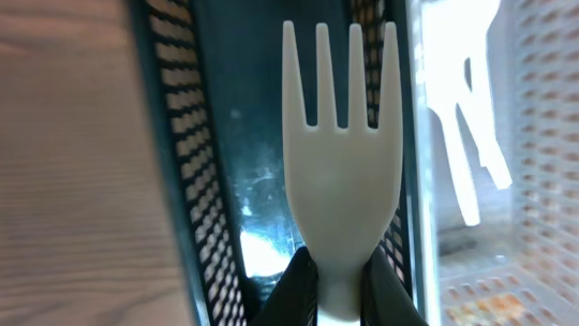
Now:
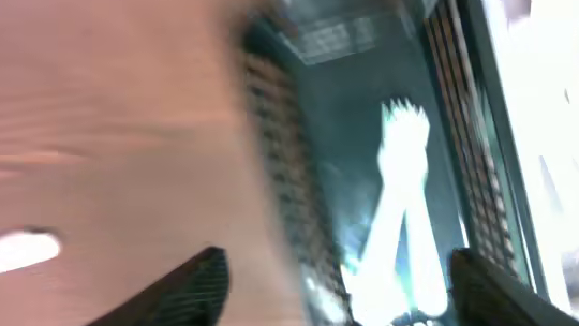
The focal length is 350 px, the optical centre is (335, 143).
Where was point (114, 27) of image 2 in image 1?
out of view
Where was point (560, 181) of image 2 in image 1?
[449, 148]
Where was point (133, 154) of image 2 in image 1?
out of view
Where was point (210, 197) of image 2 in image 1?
[60, 126]
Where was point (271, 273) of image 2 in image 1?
[137, 220]
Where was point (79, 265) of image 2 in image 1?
out of view
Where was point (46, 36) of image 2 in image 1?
out of view
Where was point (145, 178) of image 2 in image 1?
out of view
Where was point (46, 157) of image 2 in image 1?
out of view
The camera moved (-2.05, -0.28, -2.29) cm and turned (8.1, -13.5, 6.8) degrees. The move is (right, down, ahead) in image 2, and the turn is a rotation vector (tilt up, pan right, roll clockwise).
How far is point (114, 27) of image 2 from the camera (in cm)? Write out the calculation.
Match in image 1: out of view, so can't triangulate
Depth ≈ 28.6 cm
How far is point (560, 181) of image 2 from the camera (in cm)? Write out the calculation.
Match in image 1: (449, 148)
Lens distortion: small
Without the rotation = (449, 148) rotated by (-8.1, 13.5, -6.8) degrees = (554, 181)
Disparity in x = 554 - 560 = -6 px, too small to triangulate
Depth ≈ 26.8 cm
